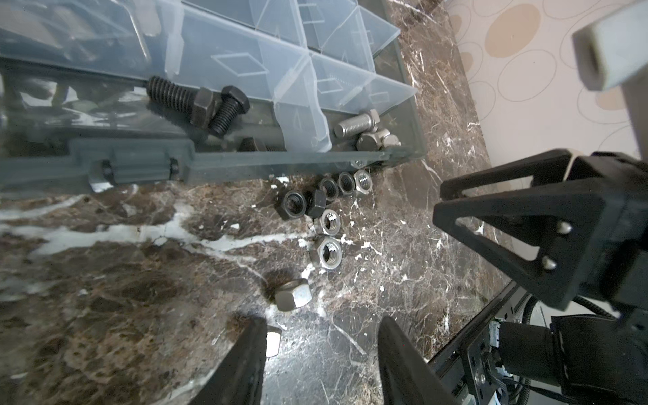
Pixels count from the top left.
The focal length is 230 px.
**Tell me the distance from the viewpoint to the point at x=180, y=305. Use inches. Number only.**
5.1

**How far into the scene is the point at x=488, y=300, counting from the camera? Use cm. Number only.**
37.0

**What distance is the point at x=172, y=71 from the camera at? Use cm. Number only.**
13.4

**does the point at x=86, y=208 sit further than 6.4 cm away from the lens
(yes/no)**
yes

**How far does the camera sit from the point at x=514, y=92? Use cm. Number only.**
54.9

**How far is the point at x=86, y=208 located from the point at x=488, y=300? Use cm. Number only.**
48.9

